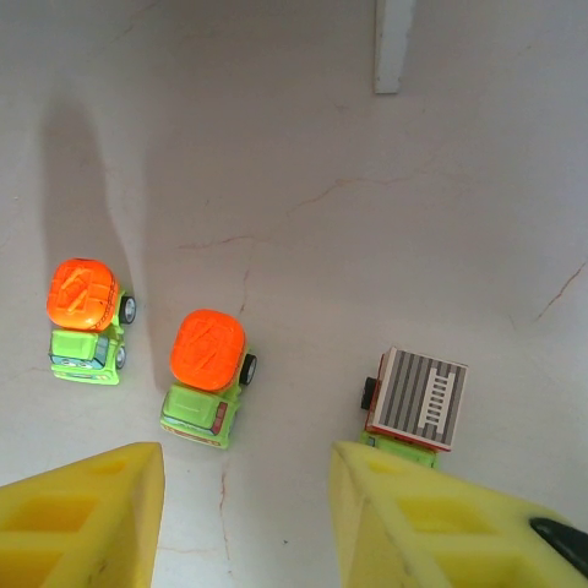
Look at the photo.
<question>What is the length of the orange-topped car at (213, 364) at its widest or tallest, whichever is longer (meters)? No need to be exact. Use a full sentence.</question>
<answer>The maximum extent of the orange-topped car at (213, 364) is roughly 0.05m.</answer>
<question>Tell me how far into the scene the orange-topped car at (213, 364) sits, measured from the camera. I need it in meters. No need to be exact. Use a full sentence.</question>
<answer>The orange-topped car at (213, 364) sits 0.18m from the camera.</answer>
